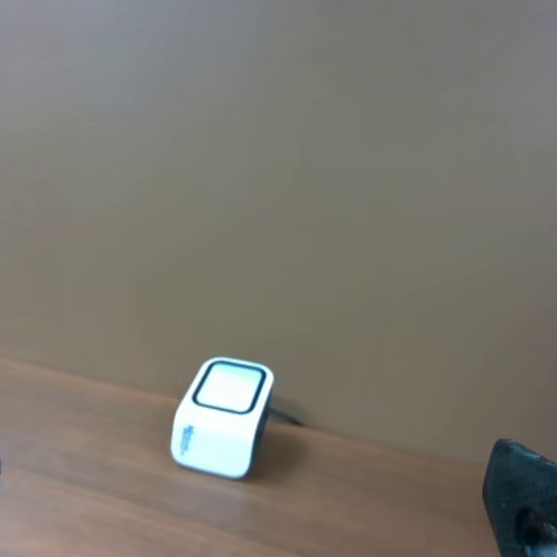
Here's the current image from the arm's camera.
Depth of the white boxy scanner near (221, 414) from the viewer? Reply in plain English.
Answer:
Around 534mm.
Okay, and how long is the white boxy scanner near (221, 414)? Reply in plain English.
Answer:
Best guess, 133mm.
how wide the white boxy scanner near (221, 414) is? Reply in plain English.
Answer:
About 94mm.
